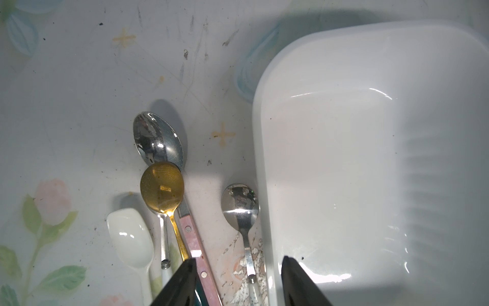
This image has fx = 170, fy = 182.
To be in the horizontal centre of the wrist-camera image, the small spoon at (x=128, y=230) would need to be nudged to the right.
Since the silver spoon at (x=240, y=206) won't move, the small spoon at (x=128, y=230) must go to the right in the image to meet it.
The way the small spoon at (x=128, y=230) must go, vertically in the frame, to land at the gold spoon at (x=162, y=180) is up.
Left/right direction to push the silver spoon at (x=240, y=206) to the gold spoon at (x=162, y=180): left.
